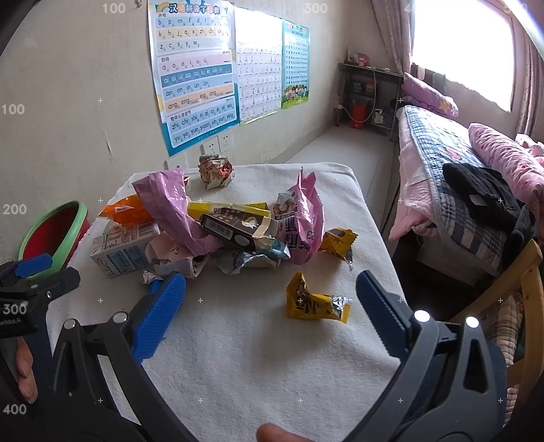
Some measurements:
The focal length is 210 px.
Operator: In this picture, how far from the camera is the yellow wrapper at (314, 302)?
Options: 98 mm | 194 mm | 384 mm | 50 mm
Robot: 194 mm
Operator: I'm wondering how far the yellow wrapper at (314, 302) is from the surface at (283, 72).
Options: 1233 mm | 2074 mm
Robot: 1233 mm
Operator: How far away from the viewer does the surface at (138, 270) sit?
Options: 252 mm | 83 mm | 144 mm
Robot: 252 mm
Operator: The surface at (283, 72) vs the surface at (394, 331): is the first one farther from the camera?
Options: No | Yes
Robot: Yes
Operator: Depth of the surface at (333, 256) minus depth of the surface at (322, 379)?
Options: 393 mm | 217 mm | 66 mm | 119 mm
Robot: 119 mm
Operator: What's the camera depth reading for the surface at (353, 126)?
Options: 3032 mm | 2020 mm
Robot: 2020 mm
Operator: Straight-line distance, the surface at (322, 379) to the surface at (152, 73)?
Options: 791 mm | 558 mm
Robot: 791 mm
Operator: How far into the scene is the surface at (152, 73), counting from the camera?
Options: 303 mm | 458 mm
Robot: 458 mm
